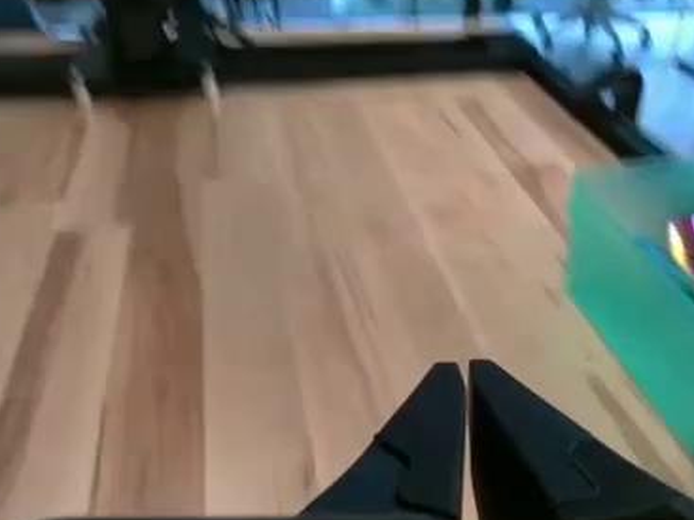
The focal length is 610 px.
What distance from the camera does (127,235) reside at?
1.294ft

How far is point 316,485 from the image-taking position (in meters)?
0.248

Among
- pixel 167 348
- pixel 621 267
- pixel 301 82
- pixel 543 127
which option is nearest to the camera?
pixel 621 267

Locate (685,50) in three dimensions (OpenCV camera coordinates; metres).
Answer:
(1.920, -1.192, 3.354)

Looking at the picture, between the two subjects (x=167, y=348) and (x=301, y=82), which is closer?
(x=167, y=348)

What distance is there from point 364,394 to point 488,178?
0.227 meters

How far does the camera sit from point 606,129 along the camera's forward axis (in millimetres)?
498

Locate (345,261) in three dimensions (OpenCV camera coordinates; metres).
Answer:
(0.000, 0.001, 0.369)

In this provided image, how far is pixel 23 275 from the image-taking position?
36.1cm

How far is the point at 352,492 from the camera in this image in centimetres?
6.1

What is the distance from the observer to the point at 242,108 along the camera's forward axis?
1.818ft

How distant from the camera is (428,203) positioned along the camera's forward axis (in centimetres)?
42.3

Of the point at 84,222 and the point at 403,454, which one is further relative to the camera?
the point at 84,222

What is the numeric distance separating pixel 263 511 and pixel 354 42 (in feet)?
1.775

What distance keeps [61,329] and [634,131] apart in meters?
0.433

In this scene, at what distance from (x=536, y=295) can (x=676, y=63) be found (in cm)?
351.7

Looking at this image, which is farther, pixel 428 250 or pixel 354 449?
pixel 428 250

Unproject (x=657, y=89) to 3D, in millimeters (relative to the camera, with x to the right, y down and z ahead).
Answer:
(1529, -839, 2924)

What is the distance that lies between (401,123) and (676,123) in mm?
2571

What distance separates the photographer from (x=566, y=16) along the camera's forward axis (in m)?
3.473

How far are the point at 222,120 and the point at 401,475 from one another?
0.500 m

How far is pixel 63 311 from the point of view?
1.105ft

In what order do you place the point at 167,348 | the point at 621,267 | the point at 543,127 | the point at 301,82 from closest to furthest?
the point at 621,267 → the point at 167,348 → the point at 543,127 → the point at 301,82
